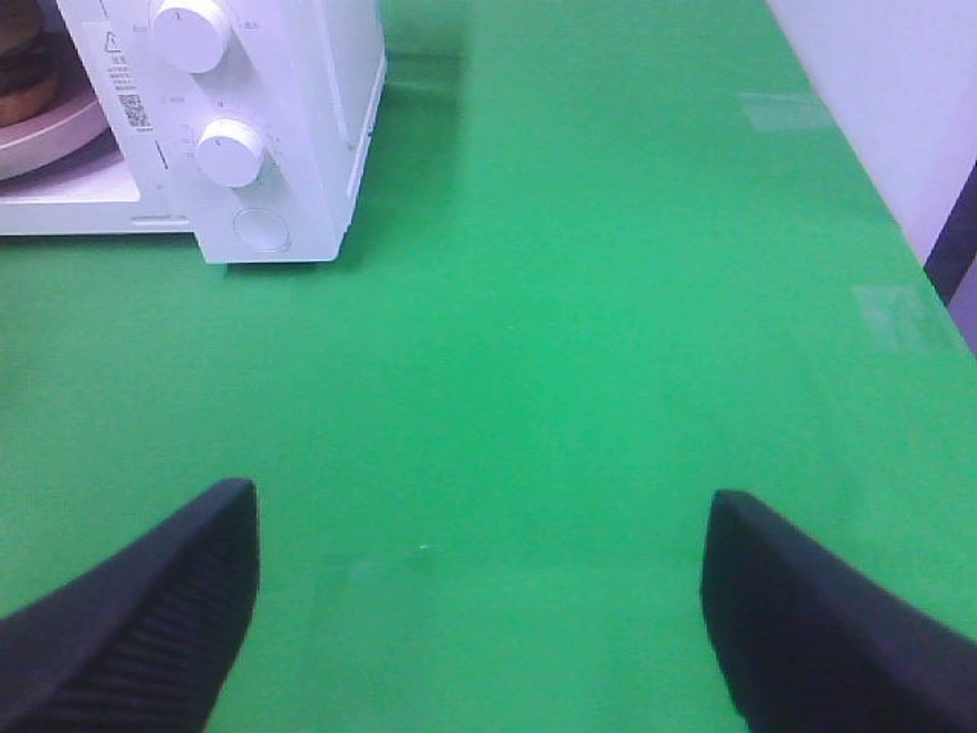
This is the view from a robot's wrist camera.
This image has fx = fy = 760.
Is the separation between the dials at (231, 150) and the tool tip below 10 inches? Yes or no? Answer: No.
